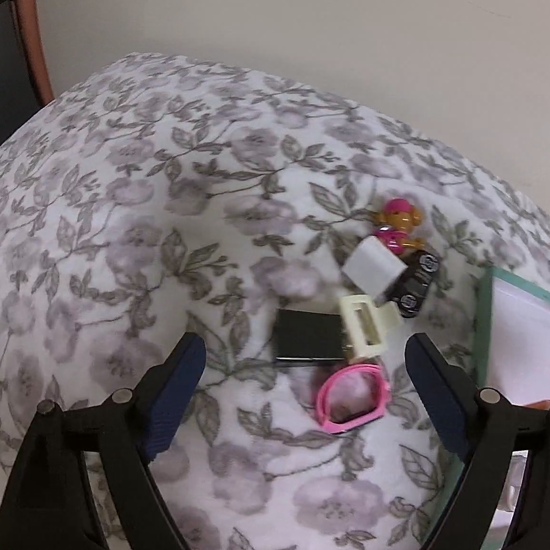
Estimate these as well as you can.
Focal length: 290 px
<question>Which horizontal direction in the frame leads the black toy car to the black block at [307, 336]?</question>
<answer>Left</answer>
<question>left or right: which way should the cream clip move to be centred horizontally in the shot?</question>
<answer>Left</answer>
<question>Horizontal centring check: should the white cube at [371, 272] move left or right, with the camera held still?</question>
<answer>Left</answer>
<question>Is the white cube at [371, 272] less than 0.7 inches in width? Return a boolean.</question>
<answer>False</answer>
